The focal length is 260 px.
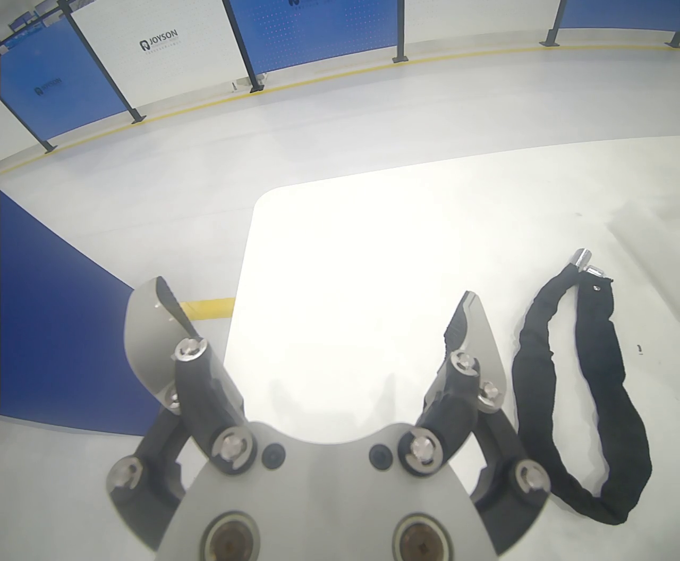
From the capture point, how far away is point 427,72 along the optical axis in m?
2.203

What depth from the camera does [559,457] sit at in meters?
0.203

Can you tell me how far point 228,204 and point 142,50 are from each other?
85.23 inches

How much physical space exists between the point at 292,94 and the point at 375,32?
961 millimetres

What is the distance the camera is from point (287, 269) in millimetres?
397

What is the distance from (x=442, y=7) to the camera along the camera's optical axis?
6.740 ft

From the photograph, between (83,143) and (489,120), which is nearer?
(489,120)

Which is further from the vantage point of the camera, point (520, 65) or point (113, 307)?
point (520, 65)

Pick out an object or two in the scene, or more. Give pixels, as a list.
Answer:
- chain lock (579, 382)

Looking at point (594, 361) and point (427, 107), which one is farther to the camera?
point (427, 107)

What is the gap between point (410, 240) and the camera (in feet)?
1.262

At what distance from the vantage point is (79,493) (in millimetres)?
890

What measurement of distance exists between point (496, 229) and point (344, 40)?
2943 millimetres

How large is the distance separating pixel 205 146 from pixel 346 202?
220.0 centimetres

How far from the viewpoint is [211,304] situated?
1249mm

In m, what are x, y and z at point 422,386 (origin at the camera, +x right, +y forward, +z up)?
(0.099, 0.271, -0.113)

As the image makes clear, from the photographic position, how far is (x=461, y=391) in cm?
7.5

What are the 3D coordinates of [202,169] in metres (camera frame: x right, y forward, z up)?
(-0.967, 1.895, 0.845)
